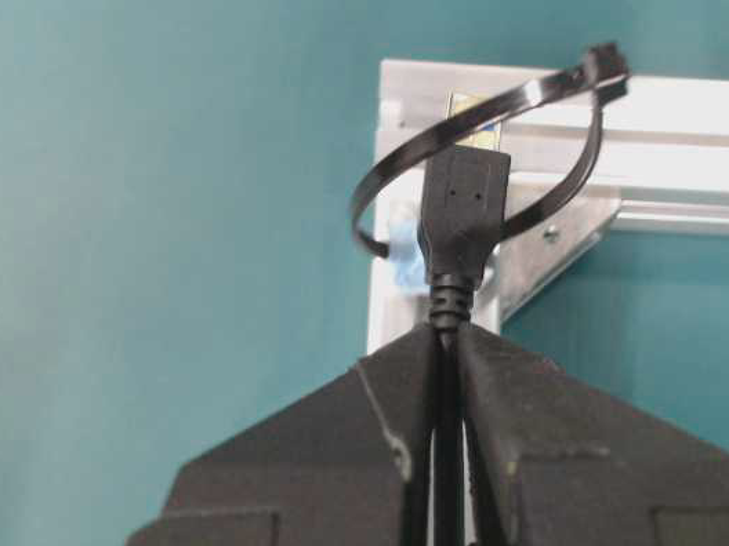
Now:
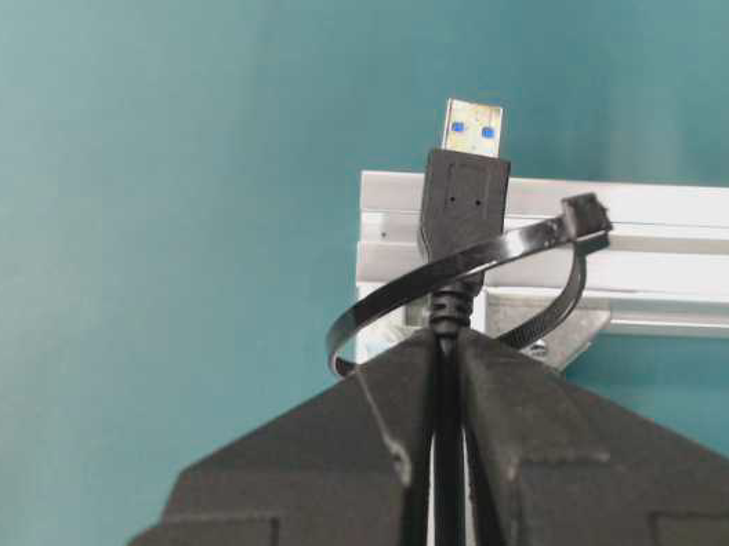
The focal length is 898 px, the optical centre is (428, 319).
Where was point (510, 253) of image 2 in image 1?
[527, 103]
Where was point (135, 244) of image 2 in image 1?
[158, 136]
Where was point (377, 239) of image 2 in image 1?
[395, 127]
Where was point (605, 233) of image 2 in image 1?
[626, 78]
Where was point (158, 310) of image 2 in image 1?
[179, 200]
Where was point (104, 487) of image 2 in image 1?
[128, 365]
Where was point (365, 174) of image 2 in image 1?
[385, 64]
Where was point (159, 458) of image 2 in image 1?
[181, 339]
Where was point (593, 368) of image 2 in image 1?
[602, 263]
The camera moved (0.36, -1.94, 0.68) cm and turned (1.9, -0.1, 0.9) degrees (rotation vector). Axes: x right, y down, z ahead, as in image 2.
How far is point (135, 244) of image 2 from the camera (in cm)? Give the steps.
In image 1: (158, 136)
Lens distortion: small
Without the rotation = (158, 136) rotated by (-1.9, 0.1, -0.9) degrees = (159, 171)
Parallax in y = 171 - 244 = -73 px
Pixels from centre = 171 - 319 = -148 px
Depth = (focal length · move down - pixels from centre · move ahead) / parallax = (898 · (-1.94) - (-148) · 0.68) / (-73) = (-1742.12 - (-100.64)) / (-73) = -1641.48 / (-73) = 22.5 cm
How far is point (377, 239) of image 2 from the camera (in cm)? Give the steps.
In image 1: (395, 127)
Lens distortion: small
Without the rotation = (395, 127) rotated by (-1.9, 0.1, -0.9) degrees = (394, 158)
Parallax in y = 158 - 239 = -81 px
Pixels from centre = 158 - 319 = -161 px
Depth = (focal length · move down - pixels from centre · move ahead) / parallax = (898 · (-1.94) - (-161) · 0.68) / (-81) = (-1742.12 - (-109.48)) / (-81) = -1632.64 / (-81) = 20.2 cm
